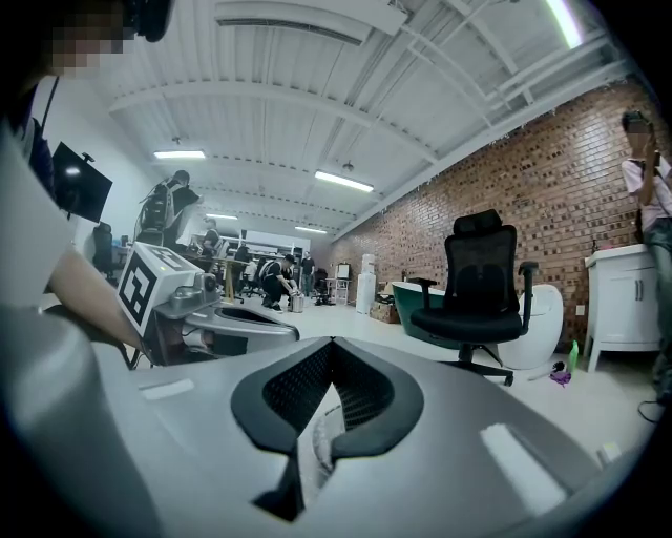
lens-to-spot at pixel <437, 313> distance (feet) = 2
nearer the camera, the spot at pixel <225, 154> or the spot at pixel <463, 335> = spot at pixel <463, 335>
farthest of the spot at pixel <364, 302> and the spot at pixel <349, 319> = spot at pixel <364, 302>
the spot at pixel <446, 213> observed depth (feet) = 7
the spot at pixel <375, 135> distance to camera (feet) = 7
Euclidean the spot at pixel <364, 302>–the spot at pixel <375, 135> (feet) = 10
